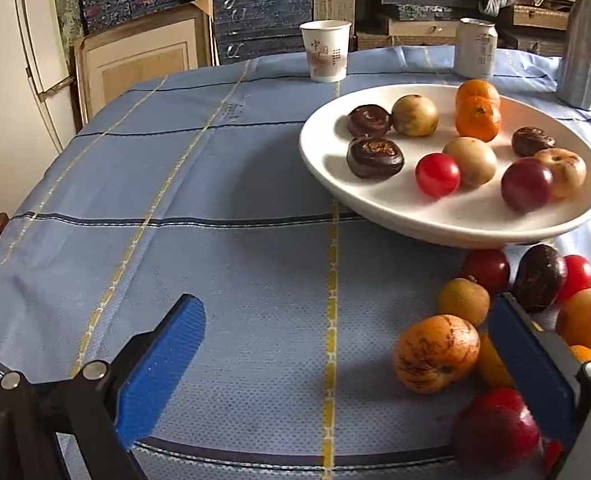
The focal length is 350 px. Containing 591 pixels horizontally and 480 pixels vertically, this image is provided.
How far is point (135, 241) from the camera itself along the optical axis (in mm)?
260

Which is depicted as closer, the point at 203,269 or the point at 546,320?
the point at 546,320

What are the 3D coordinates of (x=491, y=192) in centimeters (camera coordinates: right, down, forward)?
(14.7, -3.3, 22.9)

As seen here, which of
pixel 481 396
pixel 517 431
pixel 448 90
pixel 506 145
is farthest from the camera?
pixel 448 90

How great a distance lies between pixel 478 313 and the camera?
6.16 inches

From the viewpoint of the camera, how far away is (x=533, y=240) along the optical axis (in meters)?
0.156

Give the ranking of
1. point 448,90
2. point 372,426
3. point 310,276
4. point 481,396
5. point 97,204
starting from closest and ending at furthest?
point 481,396
point 372,426
point 310,276
point 97,204
point 448,90

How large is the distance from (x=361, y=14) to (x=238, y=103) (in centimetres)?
111.1

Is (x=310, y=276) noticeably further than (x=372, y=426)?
Yes

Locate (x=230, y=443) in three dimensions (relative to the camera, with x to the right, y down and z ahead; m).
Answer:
(-0.035, 0.099, 0.147)

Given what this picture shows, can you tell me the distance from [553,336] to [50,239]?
1.192ft

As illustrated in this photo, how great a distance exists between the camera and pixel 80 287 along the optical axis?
9.04 inches

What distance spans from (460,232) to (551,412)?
0.117 metres

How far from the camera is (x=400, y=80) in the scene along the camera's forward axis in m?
0.446

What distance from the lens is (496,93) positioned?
0.935 ft

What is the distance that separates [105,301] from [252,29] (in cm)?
128.1

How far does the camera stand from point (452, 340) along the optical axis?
133 mm

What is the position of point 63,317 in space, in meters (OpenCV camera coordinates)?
(-0.172, 0.061, 0.209)

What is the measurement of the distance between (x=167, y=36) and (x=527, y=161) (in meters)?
1.315

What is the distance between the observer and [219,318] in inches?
7.94

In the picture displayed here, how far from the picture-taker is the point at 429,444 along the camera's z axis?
0.432 feet

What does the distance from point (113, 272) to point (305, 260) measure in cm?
14.7

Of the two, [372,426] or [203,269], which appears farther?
[203,269]
